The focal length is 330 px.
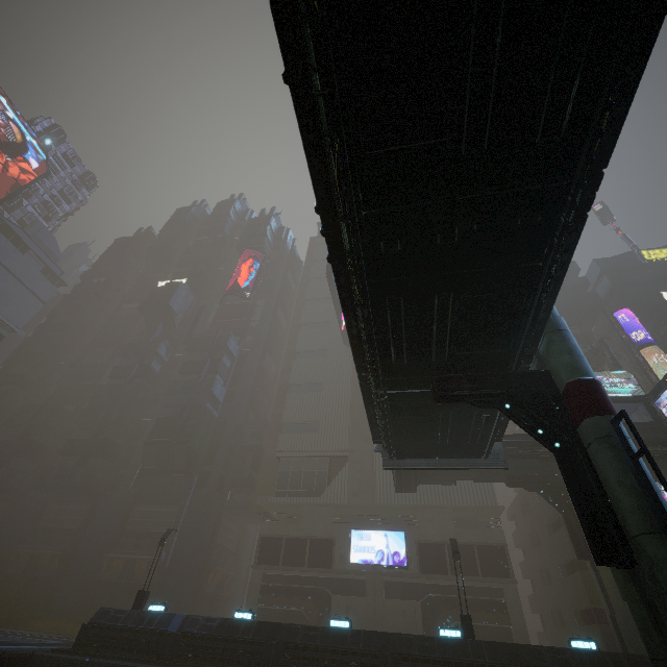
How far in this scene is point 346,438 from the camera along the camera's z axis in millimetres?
40281

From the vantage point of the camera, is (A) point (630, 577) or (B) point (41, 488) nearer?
(A) point (630, 577)

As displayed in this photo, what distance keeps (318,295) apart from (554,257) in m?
53.1

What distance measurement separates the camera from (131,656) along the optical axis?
1895cm

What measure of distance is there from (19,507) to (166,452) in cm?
2129

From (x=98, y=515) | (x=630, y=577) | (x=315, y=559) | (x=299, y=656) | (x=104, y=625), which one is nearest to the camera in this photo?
(x=630, y=577)

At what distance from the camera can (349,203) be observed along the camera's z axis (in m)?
6.99

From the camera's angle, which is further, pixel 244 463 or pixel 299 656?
pixel 244 463

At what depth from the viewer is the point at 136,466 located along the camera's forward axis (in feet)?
142

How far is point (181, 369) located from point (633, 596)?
50.6 meters

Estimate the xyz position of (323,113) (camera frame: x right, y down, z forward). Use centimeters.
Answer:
(-18, -397, 601)

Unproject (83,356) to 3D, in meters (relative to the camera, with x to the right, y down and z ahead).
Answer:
(-45.02, 4.23, 60.16)

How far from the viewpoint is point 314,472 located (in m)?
38.8

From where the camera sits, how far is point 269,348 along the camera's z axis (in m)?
58.2

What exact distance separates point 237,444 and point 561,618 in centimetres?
3852

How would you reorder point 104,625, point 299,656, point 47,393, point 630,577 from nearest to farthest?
point 630,577
point 299,656
point 104,625
point 47,393

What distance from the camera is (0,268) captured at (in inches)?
2114

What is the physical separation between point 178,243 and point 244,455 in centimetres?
5714

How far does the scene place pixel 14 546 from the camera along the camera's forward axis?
123 ft

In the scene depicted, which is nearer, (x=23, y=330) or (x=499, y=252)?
(x=499, y=252)

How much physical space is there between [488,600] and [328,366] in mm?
30187

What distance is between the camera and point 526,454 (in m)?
21.9

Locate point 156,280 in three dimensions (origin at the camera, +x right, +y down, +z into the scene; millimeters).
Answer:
(-38270, -11402, 72250)
